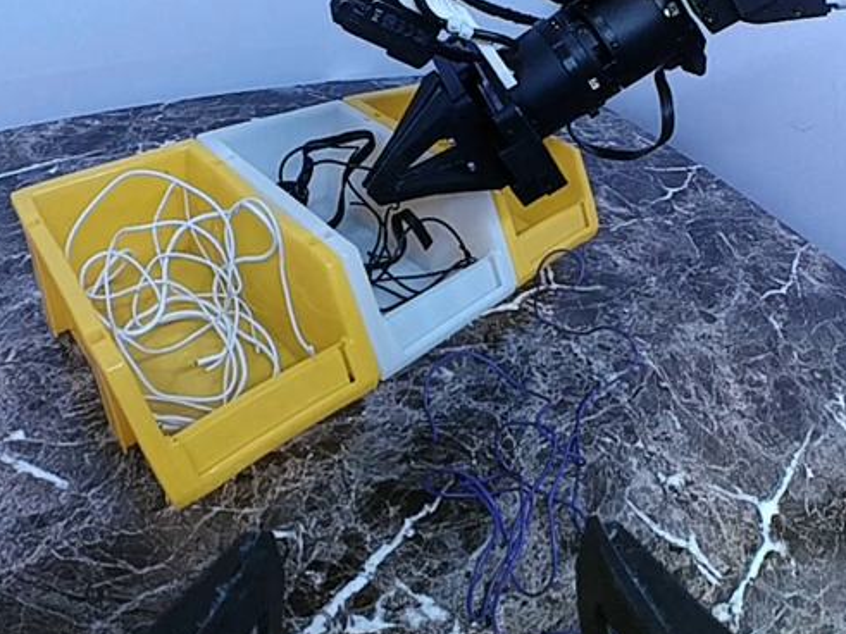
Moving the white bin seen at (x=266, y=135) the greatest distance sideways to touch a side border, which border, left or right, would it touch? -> Right.
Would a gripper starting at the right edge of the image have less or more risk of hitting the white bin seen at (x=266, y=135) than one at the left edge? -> Less.
